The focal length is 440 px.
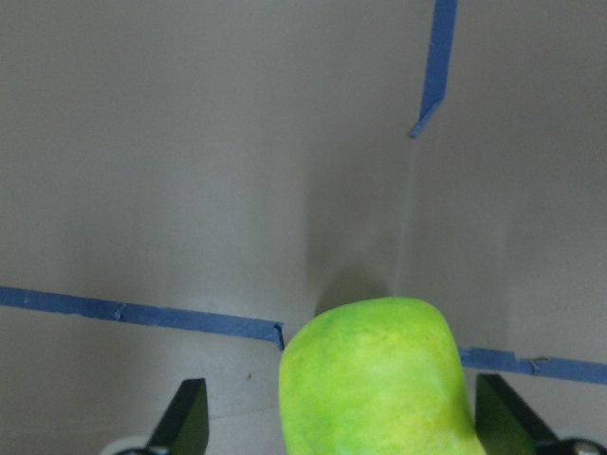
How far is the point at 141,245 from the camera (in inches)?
8.33

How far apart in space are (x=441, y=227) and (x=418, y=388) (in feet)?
0.271

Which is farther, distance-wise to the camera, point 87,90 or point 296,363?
point 87,90

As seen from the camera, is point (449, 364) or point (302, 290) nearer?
point (449, 364)

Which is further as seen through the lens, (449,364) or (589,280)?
(589,280)

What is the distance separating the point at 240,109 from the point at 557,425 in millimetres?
210

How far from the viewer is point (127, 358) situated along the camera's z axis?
216 millimetres

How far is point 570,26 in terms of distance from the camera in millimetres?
191

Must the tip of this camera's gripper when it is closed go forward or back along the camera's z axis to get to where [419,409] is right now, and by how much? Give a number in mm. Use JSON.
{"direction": "back", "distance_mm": 19}

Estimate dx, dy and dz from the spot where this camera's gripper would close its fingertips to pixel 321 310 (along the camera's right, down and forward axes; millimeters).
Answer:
(-4, -19, 48)

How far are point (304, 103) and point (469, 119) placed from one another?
0.074 m

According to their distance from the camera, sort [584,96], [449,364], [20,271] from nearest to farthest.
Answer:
[449,364], [584,96], [20,271]

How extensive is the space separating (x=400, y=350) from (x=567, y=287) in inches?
4.07

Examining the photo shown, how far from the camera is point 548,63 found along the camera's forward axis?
7.59 inches

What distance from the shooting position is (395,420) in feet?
0.460

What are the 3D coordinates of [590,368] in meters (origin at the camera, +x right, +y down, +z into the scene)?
(0.133, 0.065, 0.203)

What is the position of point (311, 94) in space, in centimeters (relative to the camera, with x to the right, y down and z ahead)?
(0.3, -6.1, 20.1)

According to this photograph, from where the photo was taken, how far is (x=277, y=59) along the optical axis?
0.200 meters

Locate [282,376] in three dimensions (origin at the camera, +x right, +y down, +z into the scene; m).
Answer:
(-0.009, 0.057, 0.169)

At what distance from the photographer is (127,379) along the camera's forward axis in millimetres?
217

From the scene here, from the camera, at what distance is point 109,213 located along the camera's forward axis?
0.693 feet

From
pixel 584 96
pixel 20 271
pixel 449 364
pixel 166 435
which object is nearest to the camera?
pixel 166 435

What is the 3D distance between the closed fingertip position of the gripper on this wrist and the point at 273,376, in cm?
6.0

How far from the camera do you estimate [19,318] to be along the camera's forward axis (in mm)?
218

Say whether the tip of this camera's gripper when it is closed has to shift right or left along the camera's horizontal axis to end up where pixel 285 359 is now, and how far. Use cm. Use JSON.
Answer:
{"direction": "left", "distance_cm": 2.0}

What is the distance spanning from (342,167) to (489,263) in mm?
80

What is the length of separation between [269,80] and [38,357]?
17.7cm
